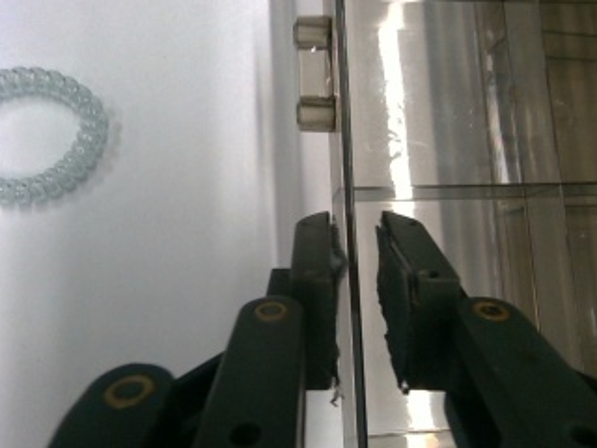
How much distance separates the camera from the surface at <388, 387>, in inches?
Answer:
6 in
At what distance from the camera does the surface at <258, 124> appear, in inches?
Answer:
6 in
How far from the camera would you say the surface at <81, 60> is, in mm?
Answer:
156 mm
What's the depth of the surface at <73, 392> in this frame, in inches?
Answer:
6 in
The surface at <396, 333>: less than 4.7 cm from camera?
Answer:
No
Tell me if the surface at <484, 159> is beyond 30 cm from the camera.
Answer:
No
